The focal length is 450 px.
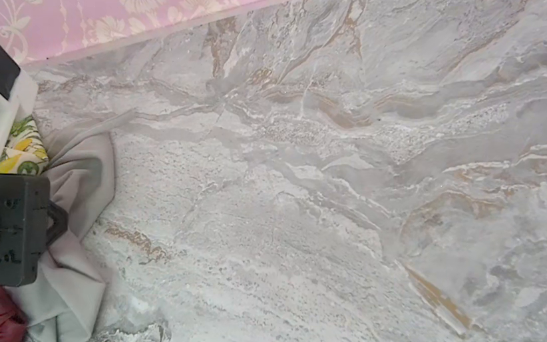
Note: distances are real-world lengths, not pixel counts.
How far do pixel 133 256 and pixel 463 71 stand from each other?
29.7 cm

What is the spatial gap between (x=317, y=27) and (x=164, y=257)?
247mm

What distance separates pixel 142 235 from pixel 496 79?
0.300 metres

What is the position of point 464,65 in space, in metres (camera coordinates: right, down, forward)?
(0.150, -0.078, 0.376)

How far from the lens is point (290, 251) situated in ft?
1.070

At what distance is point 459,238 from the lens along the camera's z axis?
11.98 inches

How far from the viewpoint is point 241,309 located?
31.1 centimetres

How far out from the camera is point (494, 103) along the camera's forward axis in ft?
1.151

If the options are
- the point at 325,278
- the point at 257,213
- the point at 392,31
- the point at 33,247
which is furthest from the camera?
the point at 392,31

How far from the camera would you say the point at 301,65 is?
1.371ft

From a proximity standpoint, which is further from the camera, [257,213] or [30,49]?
[30,49]

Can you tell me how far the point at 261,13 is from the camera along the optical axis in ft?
1.535

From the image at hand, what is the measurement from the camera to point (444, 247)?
30.4cm

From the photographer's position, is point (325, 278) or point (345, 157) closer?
point (325, 278)

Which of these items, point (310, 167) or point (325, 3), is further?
point (325, 3)

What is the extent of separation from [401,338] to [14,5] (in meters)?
0.504

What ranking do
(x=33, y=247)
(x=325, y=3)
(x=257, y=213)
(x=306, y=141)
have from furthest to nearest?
(x=325, y=3), (x=306, y=141), (x=257, y=213), (x=33, y=247)

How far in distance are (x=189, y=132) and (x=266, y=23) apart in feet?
0.442

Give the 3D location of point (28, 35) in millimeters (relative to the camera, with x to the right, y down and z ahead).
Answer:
(-293, -151, 521)

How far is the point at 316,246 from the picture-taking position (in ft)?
1.061

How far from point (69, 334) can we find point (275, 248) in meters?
0.164

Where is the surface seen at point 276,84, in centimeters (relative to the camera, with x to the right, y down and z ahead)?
(0.1, -7.3, 41.4)

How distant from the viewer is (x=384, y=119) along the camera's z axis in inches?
14.46
